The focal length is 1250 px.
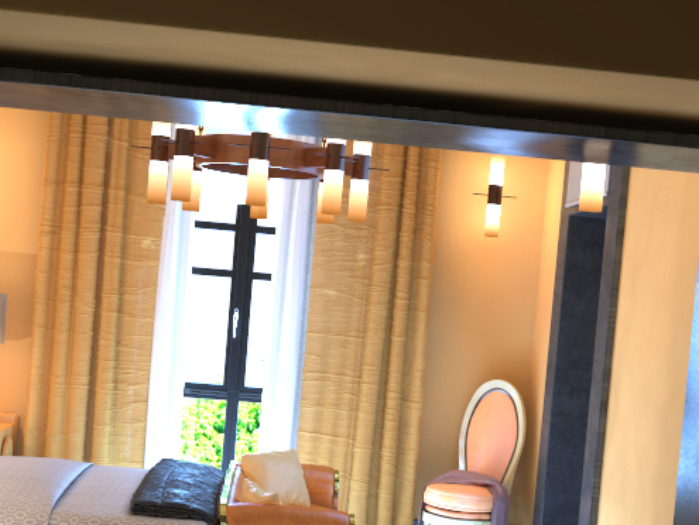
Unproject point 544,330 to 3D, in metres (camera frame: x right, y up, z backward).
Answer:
(1.21, -0.43, -7.75)

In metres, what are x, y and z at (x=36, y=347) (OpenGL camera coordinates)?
(-1.90, -0.52, -7.64)

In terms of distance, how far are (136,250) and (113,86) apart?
4.13m

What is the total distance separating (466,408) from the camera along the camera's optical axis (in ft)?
26.2

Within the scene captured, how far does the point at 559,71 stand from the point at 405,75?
461mm

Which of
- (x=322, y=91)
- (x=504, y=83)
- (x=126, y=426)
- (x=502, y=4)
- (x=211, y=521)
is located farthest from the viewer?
(x=126, y=426)

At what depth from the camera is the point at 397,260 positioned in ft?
25.6

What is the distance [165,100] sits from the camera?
376cm

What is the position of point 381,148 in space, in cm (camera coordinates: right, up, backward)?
(20, 70, -785)

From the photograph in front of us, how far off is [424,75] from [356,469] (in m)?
4.60

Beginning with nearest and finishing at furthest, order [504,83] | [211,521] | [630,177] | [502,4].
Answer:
[502,4] < [504,83] < [211,521] < [630,177]

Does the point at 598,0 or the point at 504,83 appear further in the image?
the point at 504,83

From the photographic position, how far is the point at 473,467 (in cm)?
774

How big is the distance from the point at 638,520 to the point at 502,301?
8.97 ft

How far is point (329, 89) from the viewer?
152 inches

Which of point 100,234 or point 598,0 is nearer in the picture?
point 598,0

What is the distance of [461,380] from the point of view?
7.99 m

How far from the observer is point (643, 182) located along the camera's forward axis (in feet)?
19.4

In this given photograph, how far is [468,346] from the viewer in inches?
315

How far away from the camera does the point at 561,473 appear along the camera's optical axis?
7194mm

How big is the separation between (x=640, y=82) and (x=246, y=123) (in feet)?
4.43

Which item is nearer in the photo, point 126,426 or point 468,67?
point 468,67

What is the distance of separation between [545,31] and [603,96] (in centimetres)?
44
